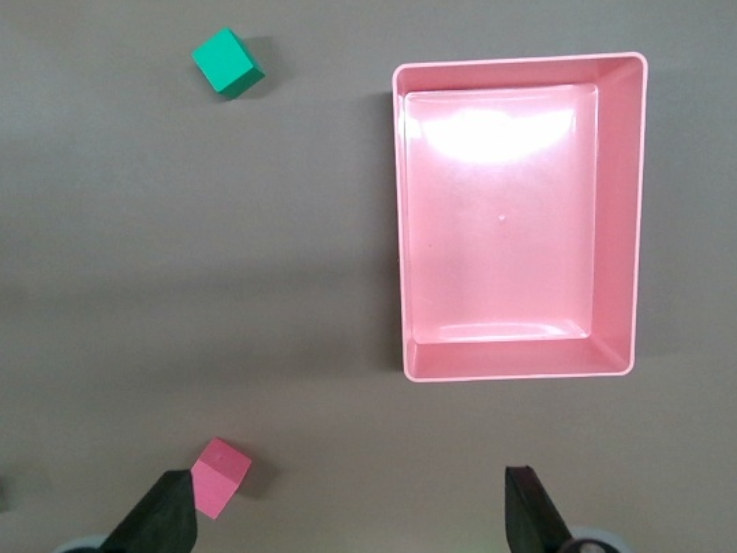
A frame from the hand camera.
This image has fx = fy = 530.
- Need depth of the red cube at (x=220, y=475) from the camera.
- 645 mm.
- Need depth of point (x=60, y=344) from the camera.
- 691 mm.
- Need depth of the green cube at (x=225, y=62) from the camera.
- 559 mm.
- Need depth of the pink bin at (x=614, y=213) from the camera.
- 558 mm.
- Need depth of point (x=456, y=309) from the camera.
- 644 mm.
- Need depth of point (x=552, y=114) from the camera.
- 589 mm.
